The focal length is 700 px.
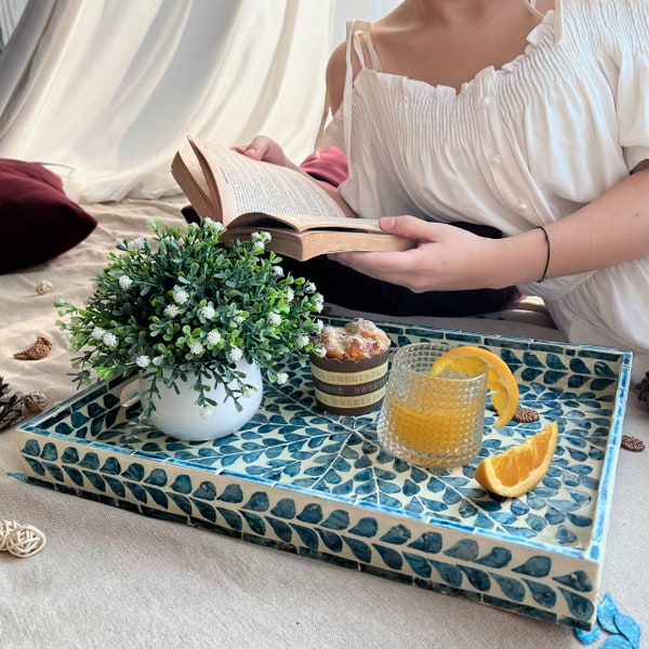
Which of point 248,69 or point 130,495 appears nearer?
point 130,495

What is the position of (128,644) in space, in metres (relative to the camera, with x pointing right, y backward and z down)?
(-0.15, -0.54, 0.25)

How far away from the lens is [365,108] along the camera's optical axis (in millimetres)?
1102

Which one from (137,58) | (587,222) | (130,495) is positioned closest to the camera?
(130,495)

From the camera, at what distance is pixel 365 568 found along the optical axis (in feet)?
1.96

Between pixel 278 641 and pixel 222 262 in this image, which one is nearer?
pixel 278 641

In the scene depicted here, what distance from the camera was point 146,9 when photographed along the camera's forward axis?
7.72 feet

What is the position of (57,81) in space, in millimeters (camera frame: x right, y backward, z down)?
(-881, -2312, -803)

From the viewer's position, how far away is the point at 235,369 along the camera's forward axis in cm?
70

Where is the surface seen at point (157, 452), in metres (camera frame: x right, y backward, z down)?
(-0.17, -0.71, 0.13)

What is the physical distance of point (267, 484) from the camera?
601 mm

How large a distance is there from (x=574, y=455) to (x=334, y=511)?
268 millimetres

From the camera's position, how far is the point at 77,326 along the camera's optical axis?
2.37 ft

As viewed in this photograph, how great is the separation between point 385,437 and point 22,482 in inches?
14.9

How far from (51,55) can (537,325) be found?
1.84 m

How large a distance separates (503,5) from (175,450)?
77 centimetres

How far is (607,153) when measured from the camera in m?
0.91

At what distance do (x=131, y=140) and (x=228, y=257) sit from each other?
6.14 feet

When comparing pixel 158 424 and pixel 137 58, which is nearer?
pixel 158 424

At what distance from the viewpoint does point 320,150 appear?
1.31m

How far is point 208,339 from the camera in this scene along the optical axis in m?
0.65

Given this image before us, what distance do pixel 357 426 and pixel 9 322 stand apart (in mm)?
767

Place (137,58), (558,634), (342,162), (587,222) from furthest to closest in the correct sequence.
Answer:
1. (137,58)
2. (342,162)
3. (587,222)
4. (558,634)
